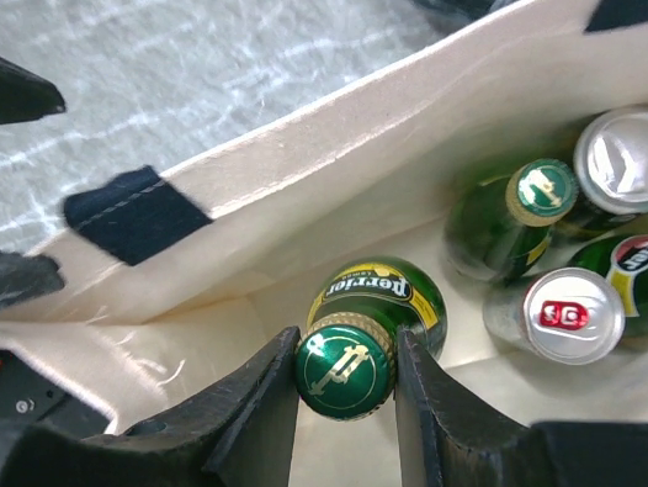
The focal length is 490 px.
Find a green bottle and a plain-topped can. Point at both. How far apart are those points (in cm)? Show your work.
Green bottle: pixel (377, 295), depth ≈ 18.0 cm
Plain-topped can: pixel (630, 159), depth ≈ 24.1 cm
Difference across the image ≈ 14.4 cm
Depth difference = 24.1 - 18.0 = 6.1 cm
Total distance = sqrt(difference across the image^2 + depth difference^2) = sqrt(14.4^2 + 6.1^2) = 15.6 cm
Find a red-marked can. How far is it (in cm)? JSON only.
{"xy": [564, 316], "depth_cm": 25.6}
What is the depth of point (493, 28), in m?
0.149
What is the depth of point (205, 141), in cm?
42.1
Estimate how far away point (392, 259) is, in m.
0.214
